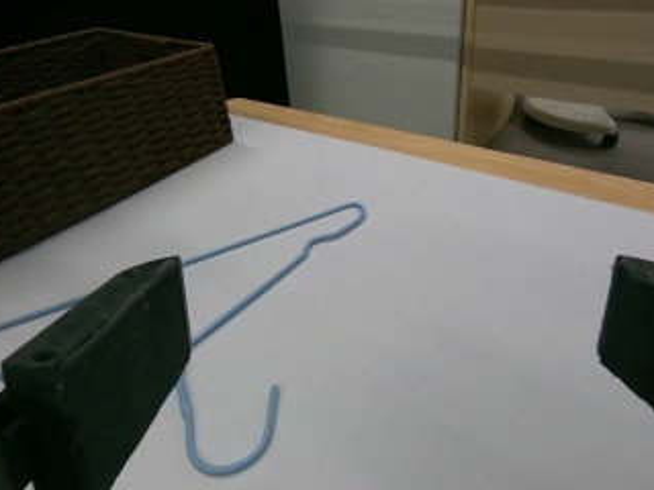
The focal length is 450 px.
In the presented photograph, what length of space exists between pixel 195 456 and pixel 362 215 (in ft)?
0.81

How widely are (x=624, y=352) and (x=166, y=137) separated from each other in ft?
1.64

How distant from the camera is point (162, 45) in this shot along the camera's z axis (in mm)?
573

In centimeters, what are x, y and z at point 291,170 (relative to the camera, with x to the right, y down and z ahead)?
(-3.9, -8.4, 50.2)

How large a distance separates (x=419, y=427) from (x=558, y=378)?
90mm

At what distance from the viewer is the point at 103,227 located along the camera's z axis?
17.55 inches

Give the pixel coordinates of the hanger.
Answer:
[268,235]

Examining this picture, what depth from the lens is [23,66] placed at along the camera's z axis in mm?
593

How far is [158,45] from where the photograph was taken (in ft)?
1.89

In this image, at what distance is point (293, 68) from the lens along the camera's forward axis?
1.77 metres

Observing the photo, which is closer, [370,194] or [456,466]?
[456,466]

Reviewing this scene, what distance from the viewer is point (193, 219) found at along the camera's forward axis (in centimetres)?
44.3

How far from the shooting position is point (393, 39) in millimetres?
1484

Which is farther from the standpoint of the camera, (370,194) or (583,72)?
(583,72)

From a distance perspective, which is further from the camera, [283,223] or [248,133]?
[248,133]

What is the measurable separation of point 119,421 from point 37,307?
1.157 ft

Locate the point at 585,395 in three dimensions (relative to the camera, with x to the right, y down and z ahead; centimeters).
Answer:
(14.8, 8.6, 24.5)

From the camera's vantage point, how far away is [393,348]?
0.950 feet
